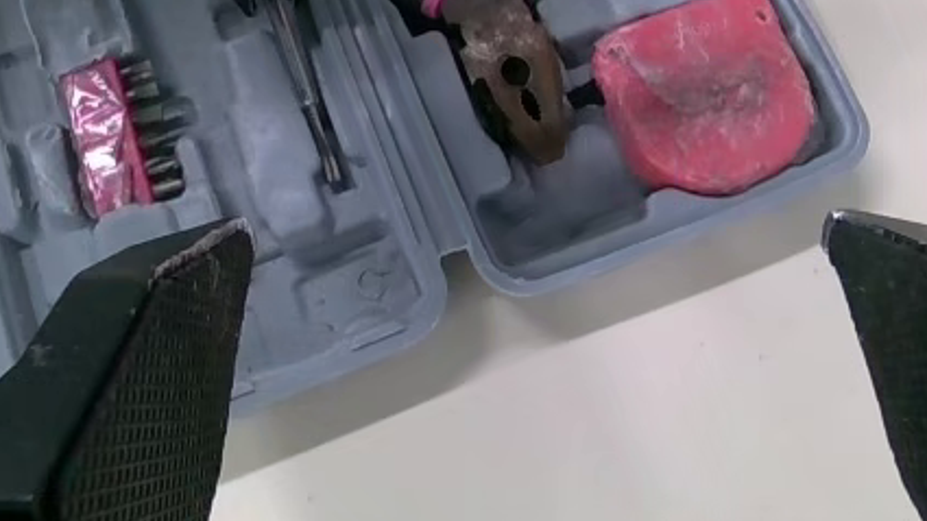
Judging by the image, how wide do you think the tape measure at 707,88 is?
58mm or so.

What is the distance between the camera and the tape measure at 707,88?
Maybe 241mm.

